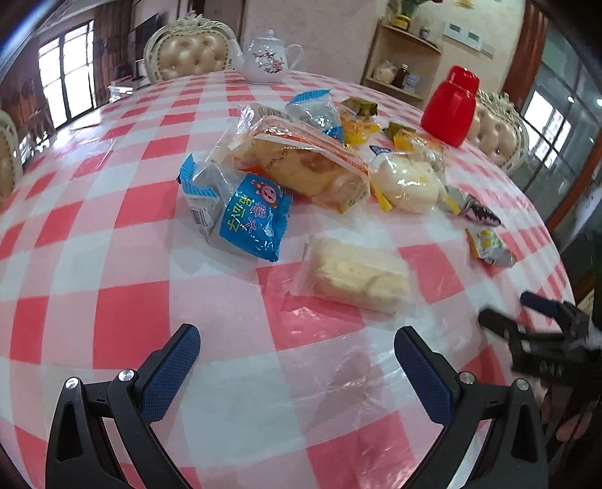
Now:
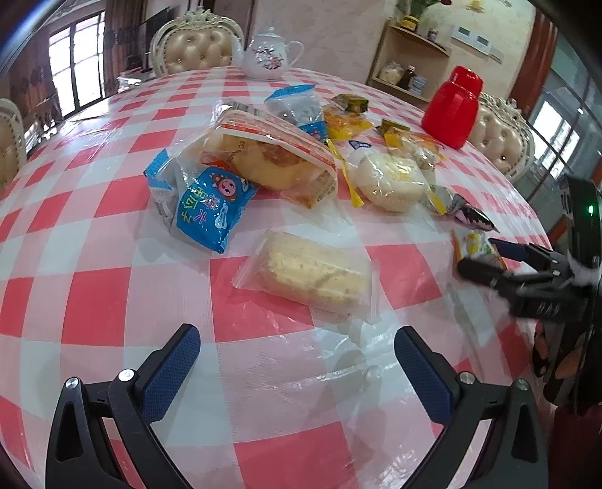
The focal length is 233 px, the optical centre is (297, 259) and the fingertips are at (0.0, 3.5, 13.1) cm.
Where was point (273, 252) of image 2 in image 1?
[325, 258]
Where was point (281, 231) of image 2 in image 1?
[324, 237]
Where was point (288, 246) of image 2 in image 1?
[336, 252]
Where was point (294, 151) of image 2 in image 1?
[333, 158]
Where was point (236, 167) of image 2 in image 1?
[272, 174]
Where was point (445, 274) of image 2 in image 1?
[465, 270]
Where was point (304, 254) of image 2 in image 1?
[352, 258]
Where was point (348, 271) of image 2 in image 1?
[392, 272]
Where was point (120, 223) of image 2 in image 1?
[147, 233]
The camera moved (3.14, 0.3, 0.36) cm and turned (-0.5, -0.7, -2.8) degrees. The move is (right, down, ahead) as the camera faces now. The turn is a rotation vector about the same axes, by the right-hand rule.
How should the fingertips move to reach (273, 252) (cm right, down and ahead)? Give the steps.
Same point in image 1: (325, 258)
Lens distortion: small
With the camera's turn undone = (325, 258) rotated by (0.5, 0.7, 2.8) degrees = (328, 257)
Parallax in x = 328 − 273 = 55 px
Pixels from centre = 328 − 297 = 31 px
Depth = (focal length × move right − pixels from centre × move ahead) / parallax = (233 × 3.14 − 31 × 0.36) / 55 = (731.62 − 11.16) / 55 = 720.46 / 55 = 13.1 cm
Right of the camera = (x − centre x) × depth / focal length = (273 − 297) × 13.1 / 233 = -1.3 cm
Down from the camera = (y − centre y) × depth / focal length = (252 − 259) × 13.1 / 233 = -0.4 cm
Offset = (right, down, depth) − fingertips = (-1.3, -0.4, 13.1) − (0.0, 3.5, 13.1) = (-1.3, -3.9, 0.0) cm
Between the fingers? no
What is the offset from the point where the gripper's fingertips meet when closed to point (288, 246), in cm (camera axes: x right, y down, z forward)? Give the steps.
Same point in image 1: (336, 252)
Lens distortion: small
With the camera's turn undone = (336, 252) rotated by (0.5, 0.7, 2.8) degrees = (339, 252)
Parallax in x = 339 − 288 = 51 px
Pixels from centre = 339 − 297 = 42 px
Depth = (focal length × move right − pixels from centre × move ahead) / parallax = (233 × 3.14 − 42 × 0.36) / 51 = (731.62 − 15.12) / 51 = 716.5 / 51 = 14.0 cm
Right of the camera = (x − centre x) × depth / focal length = (288 − 297) × 14.0 / 233 = -0.5 cm
Down from the camera = (y − centre y) × depth / focal length = (246 − 259) × 14.0 / 233 = -0.8 cm
Offset = (right, down, depth) − fingertips = (-0.5, -0.8, 14.0) − (0.0, 3.5, 13.1) = (-0.5, -4.3, 0.9) cm
Between the fingers? no
